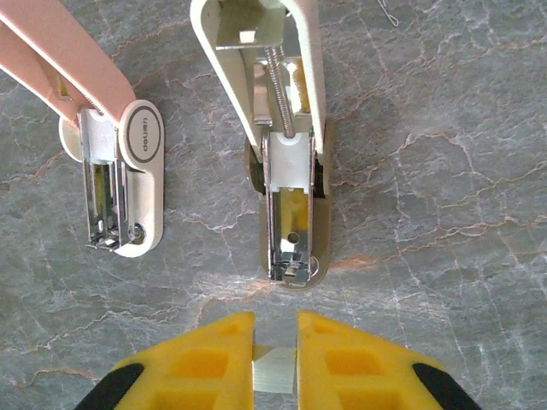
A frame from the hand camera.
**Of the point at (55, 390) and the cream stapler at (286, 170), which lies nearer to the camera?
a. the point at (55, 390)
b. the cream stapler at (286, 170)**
b.

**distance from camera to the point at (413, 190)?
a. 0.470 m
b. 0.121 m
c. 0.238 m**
b.

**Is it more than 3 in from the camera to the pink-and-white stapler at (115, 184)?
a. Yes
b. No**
a.

